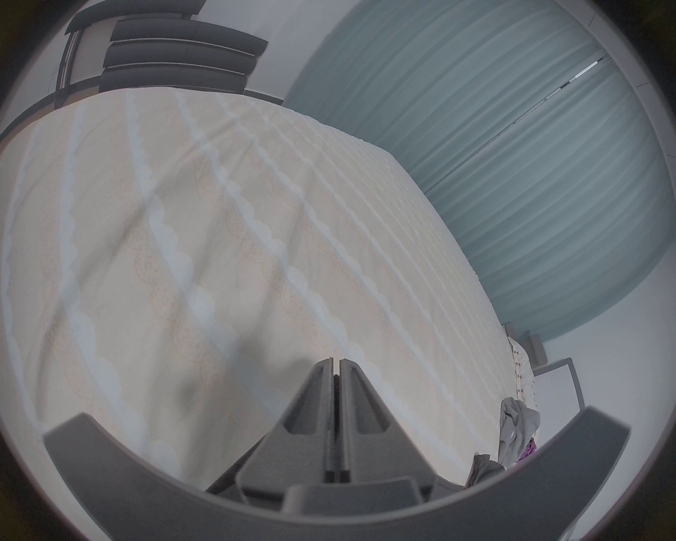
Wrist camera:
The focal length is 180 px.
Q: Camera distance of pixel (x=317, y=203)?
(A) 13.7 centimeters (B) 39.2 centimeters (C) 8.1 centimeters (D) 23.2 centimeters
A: (D)
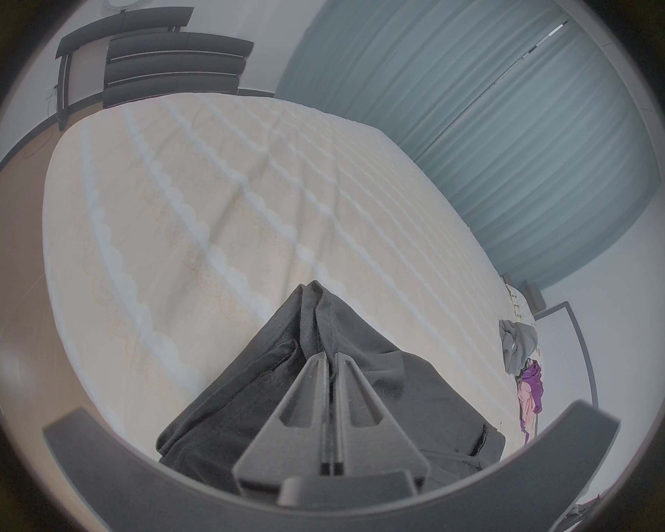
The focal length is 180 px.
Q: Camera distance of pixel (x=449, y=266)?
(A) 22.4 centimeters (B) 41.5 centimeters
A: (B)
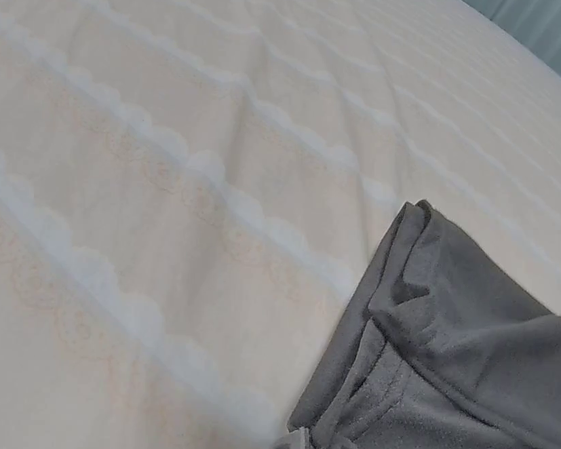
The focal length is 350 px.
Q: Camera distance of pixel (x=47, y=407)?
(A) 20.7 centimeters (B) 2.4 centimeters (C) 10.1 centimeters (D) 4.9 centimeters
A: (C)
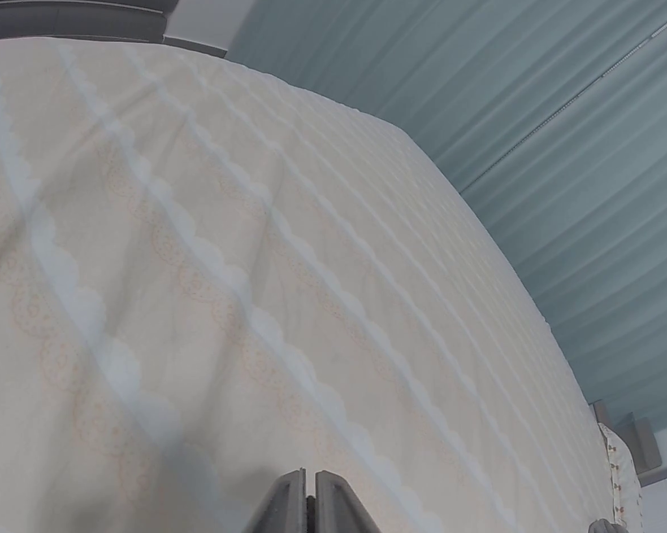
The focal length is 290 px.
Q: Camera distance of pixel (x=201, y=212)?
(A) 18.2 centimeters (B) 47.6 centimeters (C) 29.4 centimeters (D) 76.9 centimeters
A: (A)
